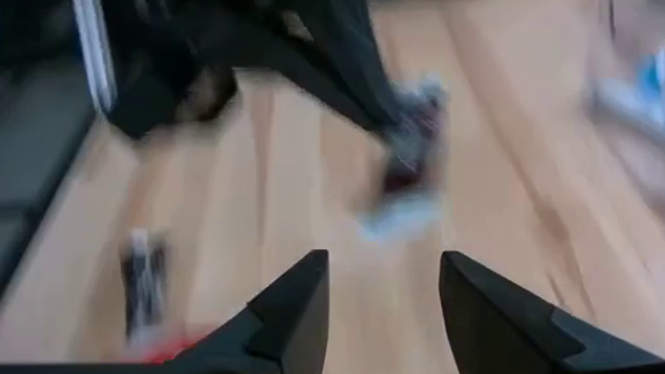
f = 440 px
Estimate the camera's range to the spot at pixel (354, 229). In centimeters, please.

29.5 centimeters.

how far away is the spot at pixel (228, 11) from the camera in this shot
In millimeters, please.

171 millimeters.

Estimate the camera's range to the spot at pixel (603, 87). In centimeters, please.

33.9 centimeters.

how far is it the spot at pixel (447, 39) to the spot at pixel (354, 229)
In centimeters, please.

25.1 centimeters.

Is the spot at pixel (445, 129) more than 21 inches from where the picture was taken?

No.

